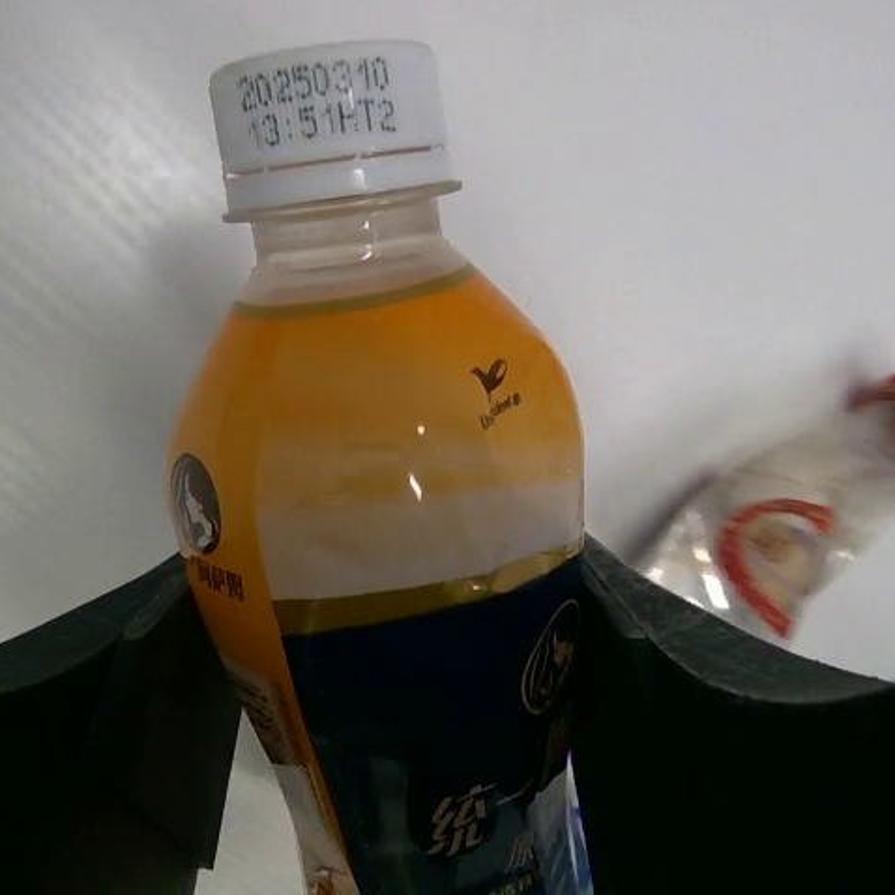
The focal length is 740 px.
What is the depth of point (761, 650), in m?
0.083
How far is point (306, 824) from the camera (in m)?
0.106
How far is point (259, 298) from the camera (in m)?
0.093
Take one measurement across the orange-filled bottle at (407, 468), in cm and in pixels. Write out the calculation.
Actual size ≈ 5.4 cm
Opposite edges: (171, 468), (583, 468)
Size in pixels = 583 - 171 = 412 px
